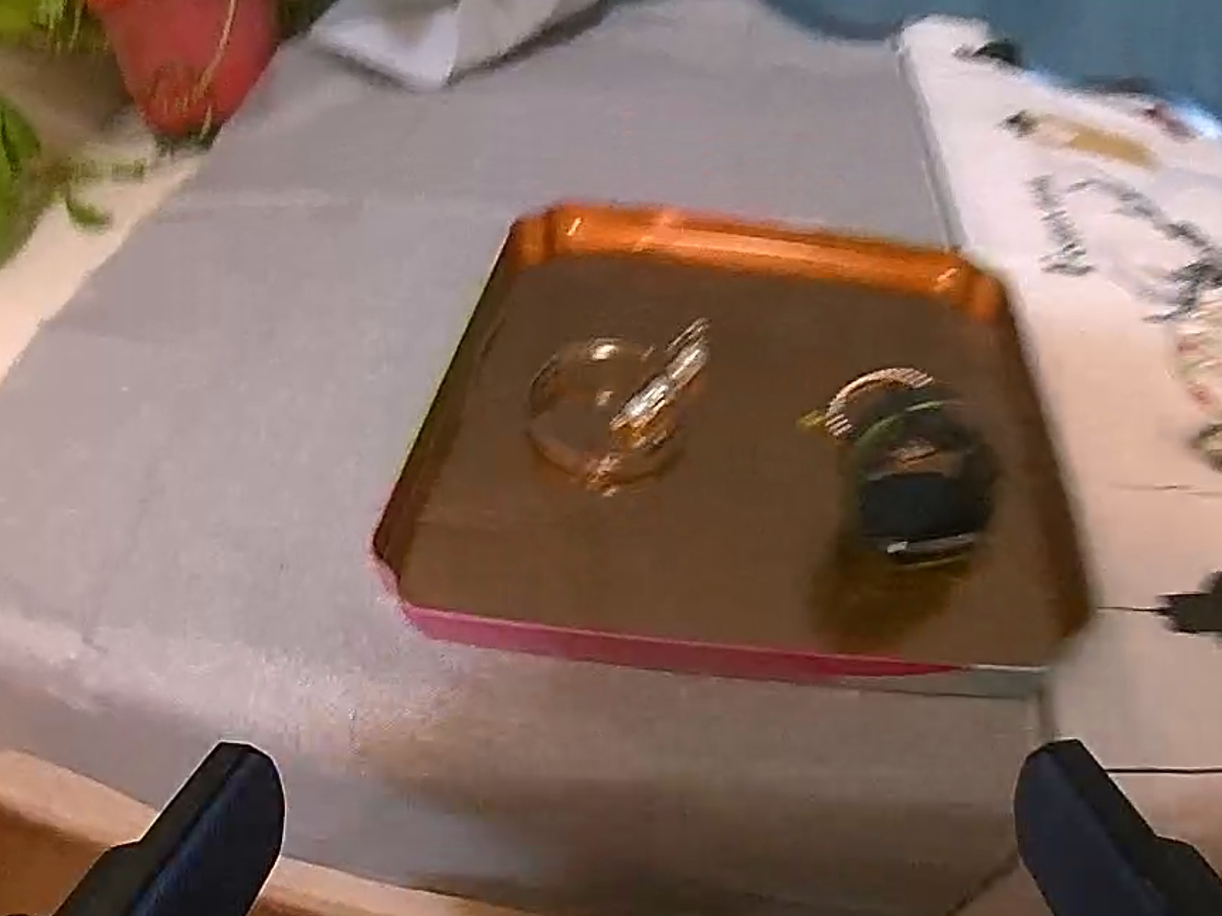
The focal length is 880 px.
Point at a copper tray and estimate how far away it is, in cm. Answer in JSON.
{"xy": [597, 237], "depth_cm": 43.9}
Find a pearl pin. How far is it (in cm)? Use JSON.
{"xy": [669, 386], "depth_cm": 35.5}
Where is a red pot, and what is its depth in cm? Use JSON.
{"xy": [186, 26], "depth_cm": 46.6}
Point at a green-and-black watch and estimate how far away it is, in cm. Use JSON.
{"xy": [919, 487], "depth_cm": 30.1}
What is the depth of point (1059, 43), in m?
0.619
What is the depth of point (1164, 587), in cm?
29.5
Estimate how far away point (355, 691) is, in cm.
26.8
